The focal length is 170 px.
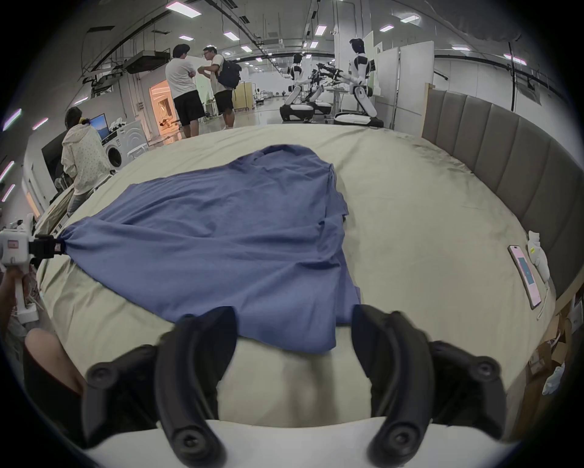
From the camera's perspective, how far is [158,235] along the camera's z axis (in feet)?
0.774

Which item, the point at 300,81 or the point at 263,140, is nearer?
the point at 263,140

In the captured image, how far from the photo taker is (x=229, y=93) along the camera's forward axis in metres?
2.063

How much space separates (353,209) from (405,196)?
0.451ft

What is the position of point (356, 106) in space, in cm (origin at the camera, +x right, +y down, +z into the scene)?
(193.1, -378.8, 402.6)

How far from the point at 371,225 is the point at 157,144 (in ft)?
19.726

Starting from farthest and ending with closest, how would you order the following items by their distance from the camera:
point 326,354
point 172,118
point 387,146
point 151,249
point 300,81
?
point 172,118, point 300,81, point 387,146, point 151,249, point 326,354

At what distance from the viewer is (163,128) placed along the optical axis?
5.339 m

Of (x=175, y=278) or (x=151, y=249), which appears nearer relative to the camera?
(x=175, y=278)

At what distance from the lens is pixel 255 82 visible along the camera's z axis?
5.301 metres

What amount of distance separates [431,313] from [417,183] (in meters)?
0.324

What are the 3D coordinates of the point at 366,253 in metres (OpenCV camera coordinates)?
(0.093, 0.025, 0.203)

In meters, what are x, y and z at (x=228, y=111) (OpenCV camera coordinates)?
(-1.052, -2.047, 2.302)

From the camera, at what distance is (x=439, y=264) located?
0.592 ft

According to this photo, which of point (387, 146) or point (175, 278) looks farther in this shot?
point (387, 146)

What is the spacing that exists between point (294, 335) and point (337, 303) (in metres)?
0.052

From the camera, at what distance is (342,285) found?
0.174 meters

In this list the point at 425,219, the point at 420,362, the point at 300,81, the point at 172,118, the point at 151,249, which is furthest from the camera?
the point at 172,118

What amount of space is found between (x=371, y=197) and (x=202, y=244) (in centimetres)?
28.9

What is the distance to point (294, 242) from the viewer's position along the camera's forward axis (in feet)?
0.715

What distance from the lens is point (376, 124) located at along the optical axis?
6.260 ft

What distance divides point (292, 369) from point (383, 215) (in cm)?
24.7

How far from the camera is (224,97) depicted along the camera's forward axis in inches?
82.56
